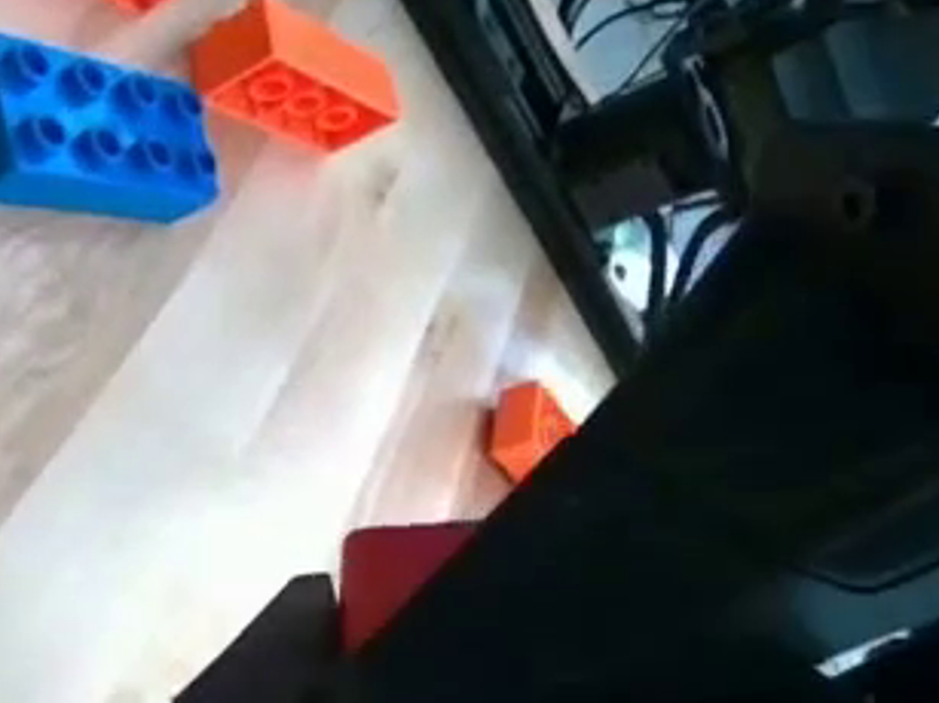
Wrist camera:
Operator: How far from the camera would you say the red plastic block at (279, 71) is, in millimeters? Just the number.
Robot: 297
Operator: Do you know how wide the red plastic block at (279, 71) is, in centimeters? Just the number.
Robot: 3.7
